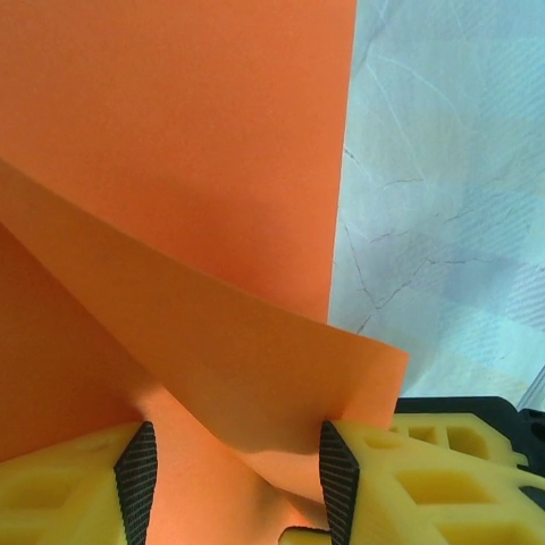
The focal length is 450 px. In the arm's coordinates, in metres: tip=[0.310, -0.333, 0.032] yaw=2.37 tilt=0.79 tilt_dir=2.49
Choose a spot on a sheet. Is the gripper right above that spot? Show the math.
Sheet: at (159, 148)
Where the gripper would land: (215, 428)
Error right in the image ≈ -0.006 m
Error up in the image ≈ 0.059 m
Image right, in the arm's axes = (cos(yaw), sin(yaw)) = (cos(2.37), sin(2.37)) = (-0.717, 0.697)
Image up, in the arm's axes = (-sin(yaw), cos(yaw)) = (-0.697, -0.717)
Move = error right · image right + error up · image up = -0.006 · (-0.717, 0.697) + 0.059 · (-0.697, -0.717) = (-0.037, -0.046) m
New position = tip + move = (0.310, -0.333) + (-0.037, -0.046) = (0.273, -0.379) m
Distance to move = √((-0.037)² + (-0.046)²) = 0.059 m
Lined up (within 0.02 m)? 0.059 ≥ 0.02, so no
